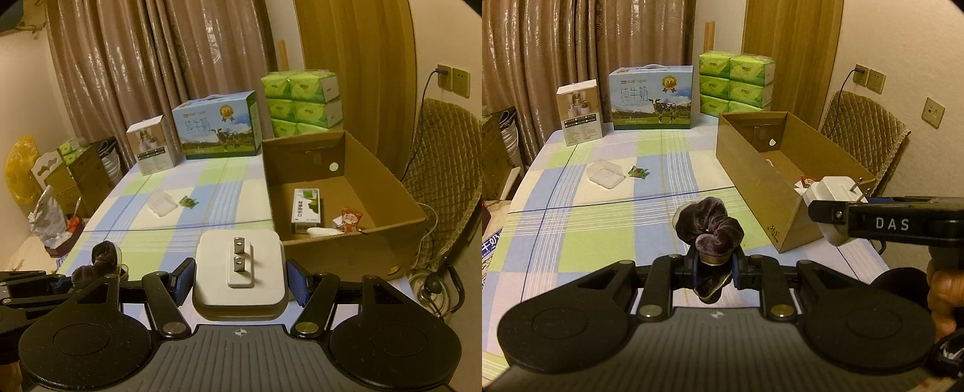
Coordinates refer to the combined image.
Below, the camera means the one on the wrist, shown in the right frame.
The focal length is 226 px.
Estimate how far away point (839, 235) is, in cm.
15.8
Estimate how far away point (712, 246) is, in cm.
12.2
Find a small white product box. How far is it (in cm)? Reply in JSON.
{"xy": [580, 113], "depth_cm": 57.6}
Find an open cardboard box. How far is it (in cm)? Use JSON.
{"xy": [762, 181], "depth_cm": 39.5}
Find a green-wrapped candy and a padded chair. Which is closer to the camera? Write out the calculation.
Green-wrapped candy: pixel (638, 172), depth ≈ 52.7 cm
Padded chair: pixel (865, 132), depth ≈ 76.7 cm
Depths: 52.7 < 76.7
Closer to the camera: green-wrapped candy
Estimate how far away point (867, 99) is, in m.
0.73
